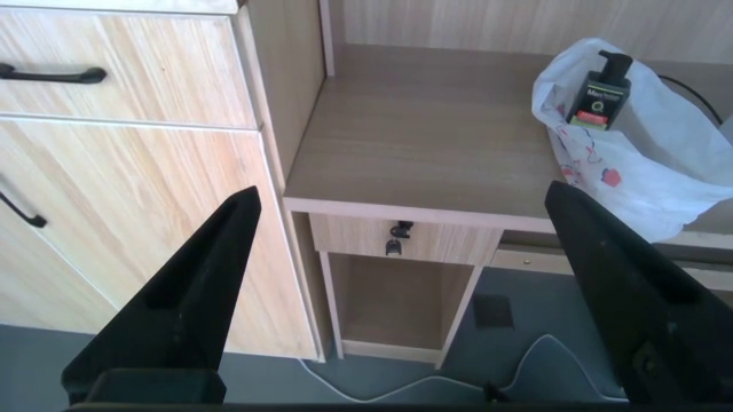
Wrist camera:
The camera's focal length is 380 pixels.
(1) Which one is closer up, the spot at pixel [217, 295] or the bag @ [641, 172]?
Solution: spot at pixel [217, 295]
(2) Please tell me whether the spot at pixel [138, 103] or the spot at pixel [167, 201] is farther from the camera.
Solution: spot at pixel [167, 201]
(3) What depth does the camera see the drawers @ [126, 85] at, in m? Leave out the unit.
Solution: 0.40
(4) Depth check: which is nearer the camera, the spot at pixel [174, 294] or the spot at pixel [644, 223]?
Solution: spot at pixel [174, 294]
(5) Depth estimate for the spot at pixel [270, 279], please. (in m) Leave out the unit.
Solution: 0.71
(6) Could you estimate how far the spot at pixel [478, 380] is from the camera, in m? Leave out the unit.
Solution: 1.04
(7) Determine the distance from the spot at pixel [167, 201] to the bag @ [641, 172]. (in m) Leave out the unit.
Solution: 0.63
